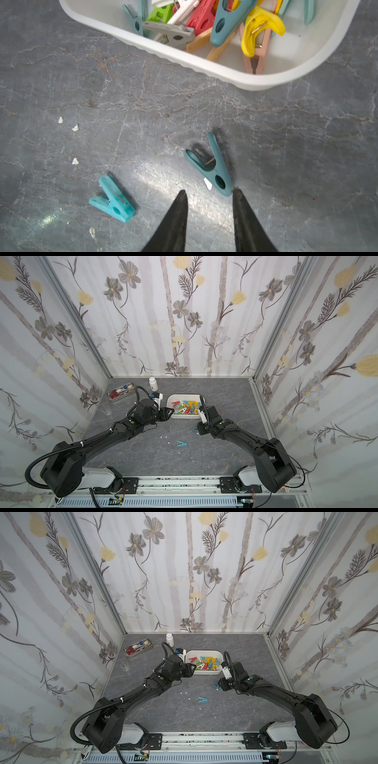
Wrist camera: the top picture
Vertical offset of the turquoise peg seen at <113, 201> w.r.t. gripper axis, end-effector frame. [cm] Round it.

Approximately 7 cm down.

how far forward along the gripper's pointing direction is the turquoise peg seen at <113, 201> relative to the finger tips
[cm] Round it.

That'd be 5 cm.

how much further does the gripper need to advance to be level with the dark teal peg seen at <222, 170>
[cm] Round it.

Approximately 4 cm.

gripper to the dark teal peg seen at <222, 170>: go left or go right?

My answer: right.

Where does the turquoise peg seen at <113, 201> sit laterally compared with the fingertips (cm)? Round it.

Maybe 10 cm to the left.

